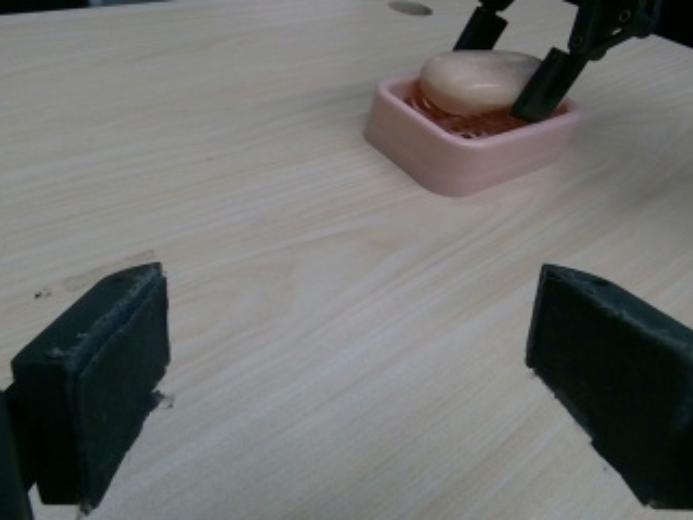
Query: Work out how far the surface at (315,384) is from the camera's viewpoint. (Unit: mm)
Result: About 177 millimetres from the camera.
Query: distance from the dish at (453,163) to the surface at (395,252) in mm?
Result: About 66 millimetres, straight-line.
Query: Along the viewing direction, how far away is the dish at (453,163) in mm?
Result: 264 millimetres.
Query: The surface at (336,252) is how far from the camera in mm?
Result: The camera is 230 millimetres from the surface at (336,252).
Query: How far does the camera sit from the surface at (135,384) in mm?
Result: 76 millimetres or so.
